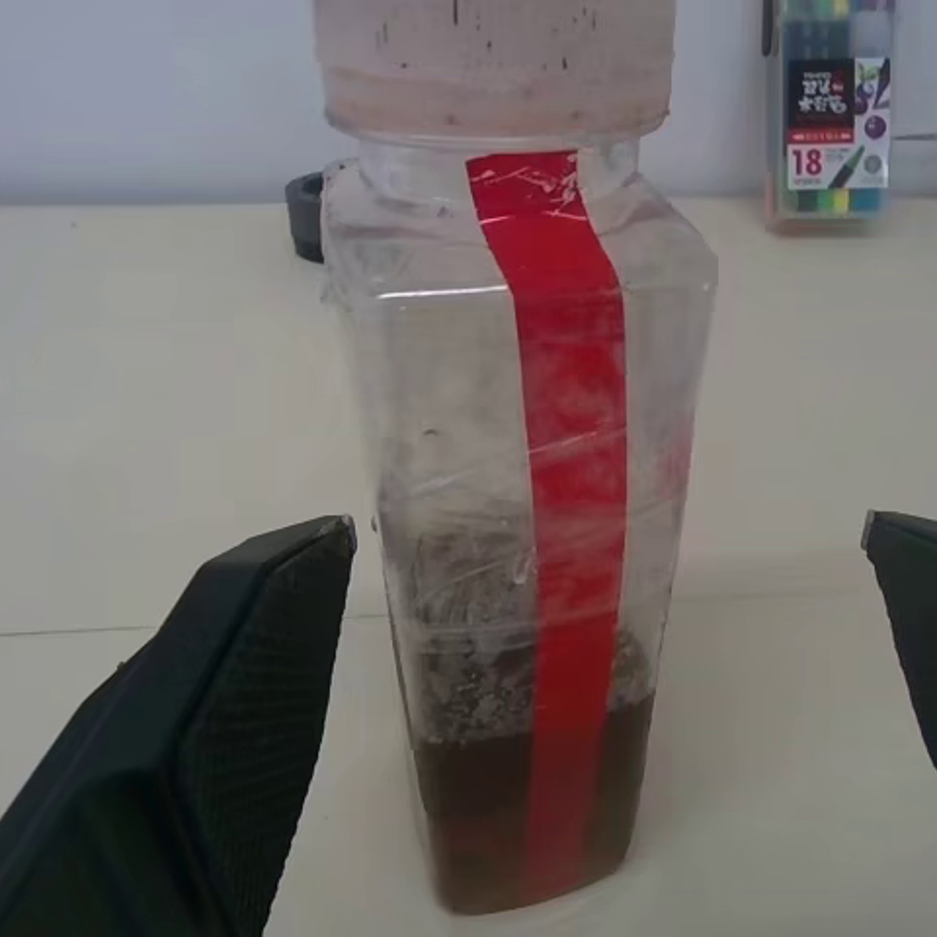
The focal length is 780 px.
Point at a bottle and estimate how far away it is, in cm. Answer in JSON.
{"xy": [526, 528], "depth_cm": 9.9}
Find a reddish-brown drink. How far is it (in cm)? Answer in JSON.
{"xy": [479, 818], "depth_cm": 13.1}
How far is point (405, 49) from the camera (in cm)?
7.5
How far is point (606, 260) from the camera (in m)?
0.08
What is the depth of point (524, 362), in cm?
8.5
